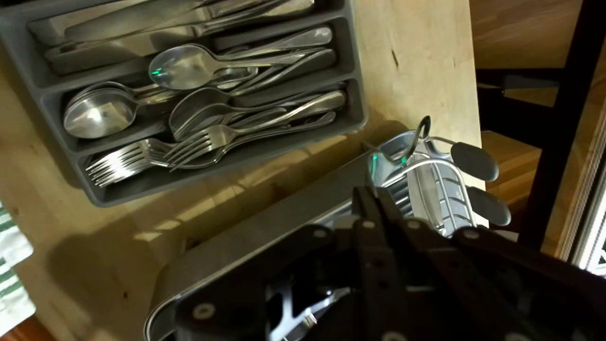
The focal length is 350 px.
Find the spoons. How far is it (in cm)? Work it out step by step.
Position in the image: (100, 113)
Endpoints: (111, 88), (124, 128)
Apparent span = √((124 - 111)² + (128 - 88)²) = 42 px
Real span ≈ 3.9 cm
Depth = focal length × real span / apparent span = 350 × 3.9 / 42 = 32.5 cm
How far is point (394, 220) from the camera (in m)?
0.134
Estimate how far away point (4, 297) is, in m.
0.266
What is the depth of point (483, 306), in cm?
7.8
